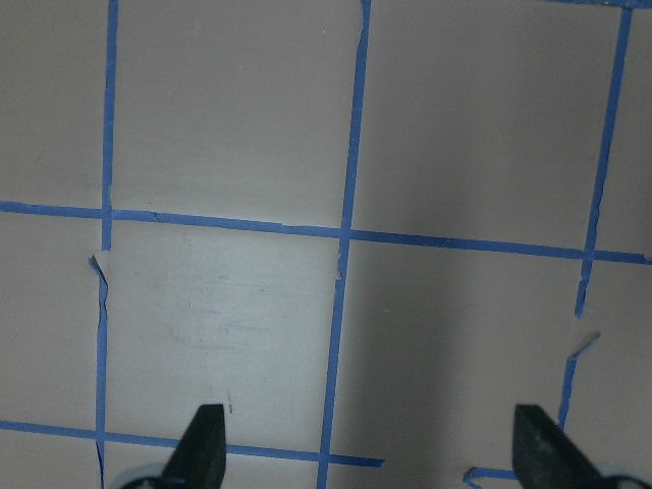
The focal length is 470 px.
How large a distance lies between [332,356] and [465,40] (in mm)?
331

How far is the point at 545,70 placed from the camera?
0.443 m

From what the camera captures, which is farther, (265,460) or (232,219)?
(265,460)

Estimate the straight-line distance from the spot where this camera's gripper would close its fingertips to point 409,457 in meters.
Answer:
0.380

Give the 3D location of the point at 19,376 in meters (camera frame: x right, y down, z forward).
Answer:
(-0.325, 0.137, 0.495)

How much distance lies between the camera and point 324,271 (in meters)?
0.472

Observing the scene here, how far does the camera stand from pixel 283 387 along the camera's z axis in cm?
48.9

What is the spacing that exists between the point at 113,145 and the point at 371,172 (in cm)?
25.3

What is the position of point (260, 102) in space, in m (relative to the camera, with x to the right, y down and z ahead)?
(-0.065, -0.138, 0.452)

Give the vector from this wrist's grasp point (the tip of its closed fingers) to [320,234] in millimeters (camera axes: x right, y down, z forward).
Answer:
(-21, -69, 307)

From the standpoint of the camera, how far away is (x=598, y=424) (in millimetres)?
485

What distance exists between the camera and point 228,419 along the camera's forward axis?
0.495 metres

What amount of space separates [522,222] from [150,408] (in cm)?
42.4

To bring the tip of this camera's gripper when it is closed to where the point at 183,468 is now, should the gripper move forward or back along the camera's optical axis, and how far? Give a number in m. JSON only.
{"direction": "back", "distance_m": 0.049}

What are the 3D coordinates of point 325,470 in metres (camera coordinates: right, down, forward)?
(-0.003, 0.237, 0.499)

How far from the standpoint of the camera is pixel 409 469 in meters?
0.497

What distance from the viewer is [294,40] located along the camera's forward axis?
445 mm

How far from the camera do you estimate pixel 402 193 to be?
460 mm

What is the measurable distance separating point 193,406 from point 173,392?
0.025 meters

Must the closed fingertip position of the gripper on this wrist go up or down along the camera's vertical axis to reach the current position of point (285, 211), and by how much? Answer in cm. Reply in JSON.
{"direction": "up", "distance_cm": 9.2}

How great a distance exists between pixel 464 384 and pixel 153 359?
1.052ft

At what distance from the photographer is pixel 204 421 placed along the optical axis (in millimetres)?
133

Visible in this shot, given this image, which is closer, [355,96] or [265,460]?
[355,96]

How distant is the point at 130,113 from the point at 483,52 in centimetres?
34.1
